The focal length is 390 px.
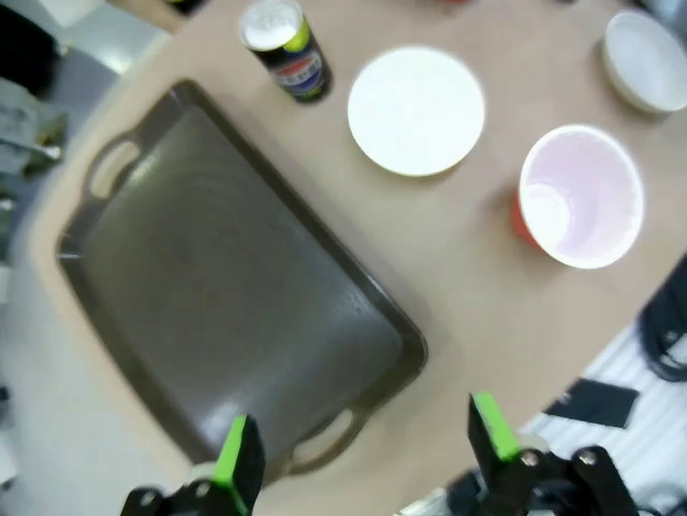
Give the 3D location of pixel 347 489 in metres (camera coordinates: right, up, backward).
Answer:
(0.004, -0.238, -0.365)

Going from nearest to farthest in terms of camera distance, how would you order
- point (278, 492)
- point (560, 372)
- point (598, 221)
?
point (598, 221) → point (560, 372) → point (278, 492)

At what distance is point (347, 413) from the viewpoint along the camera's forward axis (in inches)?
13.92

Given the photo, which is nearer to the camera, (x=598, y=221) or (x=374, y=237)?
(x=598, y=221)

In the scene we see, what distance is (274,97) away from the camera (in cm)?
37.0

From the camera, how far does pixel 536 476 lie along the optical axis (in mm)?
80

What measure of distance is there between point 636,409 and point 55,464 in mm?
2424

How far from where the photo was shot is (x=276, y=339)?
0.371 m

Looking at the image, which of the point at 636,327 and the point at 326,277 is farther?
the point at 636,327

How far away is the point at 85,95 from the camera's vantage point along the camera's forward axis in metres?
1.548

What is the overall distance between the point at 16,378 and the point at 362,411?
2.246 metres

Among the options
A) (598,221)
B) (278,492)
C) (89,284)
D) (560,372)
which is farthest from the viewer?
(89,284)

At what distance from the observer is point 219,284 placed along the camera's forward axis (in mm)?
380

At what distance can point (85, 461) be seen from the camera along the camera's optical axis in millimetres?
1429

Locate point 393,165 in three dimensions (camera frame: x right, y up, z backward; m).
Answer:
(0.040, 0.079, -0.302)

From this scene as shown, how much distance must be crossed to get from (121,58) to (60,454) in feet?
6.691

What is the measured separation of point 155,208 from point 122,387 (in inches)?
8.86

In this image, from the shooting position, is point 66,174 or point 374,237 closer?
point 374,237

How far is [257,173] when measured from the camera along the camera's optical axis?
368 mm

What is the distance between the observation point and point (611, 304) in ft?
1.031

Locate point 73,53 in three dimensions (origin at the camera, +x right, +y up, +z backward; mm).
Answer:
(-1513, 1182, -1576)

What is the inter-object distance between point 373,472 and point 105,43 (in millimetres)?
2207

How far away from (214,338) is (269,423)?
4.16 inches
